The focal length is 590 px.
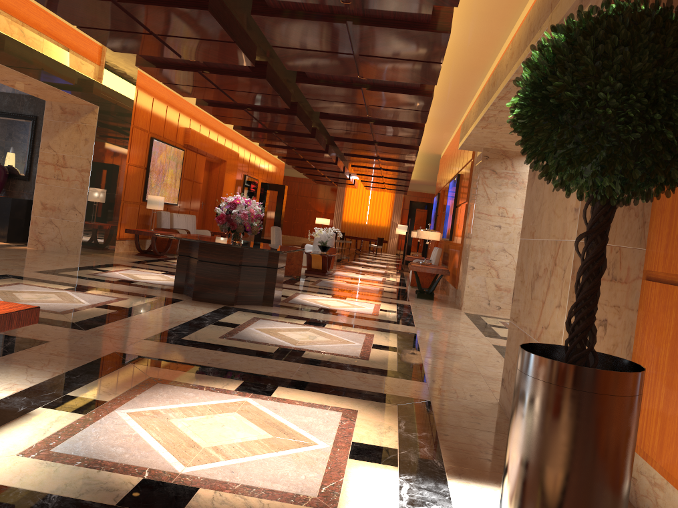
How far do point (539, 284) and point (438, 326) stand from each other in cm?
418

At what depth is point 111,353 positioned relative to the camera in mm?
4285

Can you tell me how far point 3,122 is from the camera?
472 inches

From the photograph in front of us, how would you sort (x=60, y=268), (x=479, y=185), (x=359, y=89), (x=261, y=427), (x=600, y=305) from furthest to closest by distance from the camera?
(x=479, y=185)
(x=359, y=89)
(x=60, y=268)
(x=261, y=427)
(x=600, y=305)

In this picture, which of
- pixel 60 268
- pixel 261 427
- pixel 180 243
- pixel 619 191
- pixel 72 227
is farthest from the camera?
pixel 72 227

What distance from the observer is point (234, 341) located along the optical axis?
17.1 ft

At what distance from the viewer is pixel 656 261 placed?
9.04 feet

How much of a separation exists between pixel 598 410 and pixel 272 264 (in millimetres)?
5944

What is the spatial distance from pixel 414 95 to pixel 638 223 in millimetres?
6530

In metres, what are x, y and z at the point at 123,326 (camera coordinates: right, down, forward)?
(-1.89, 0.64, 5.23)

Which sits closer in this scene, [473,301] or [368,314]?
[368,314]

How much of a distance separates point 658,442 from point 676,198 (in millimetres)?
1060

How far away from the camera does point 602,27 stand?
1.76 m

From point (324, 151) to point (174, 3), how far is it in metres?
11.6

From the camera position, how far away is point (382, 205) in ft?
113

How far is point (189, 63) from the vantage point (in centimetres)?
925

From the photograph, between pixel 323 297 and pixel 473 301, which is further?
pixel 473 301

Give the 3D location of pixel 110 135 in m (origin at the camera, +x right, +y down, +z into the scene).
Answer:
(-4.39, -2.27, 11.28)

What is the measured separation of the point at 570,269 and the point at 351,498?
5.06 feet

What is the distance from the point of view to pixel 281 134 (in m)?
15.1

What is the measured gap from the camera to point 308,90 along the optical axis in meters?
9.63

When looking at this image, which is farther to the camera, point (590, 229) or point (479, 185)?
point (479, 185)

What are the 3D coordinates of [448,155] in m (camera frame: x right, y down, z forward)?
(3.21, -2.90, 17.26)
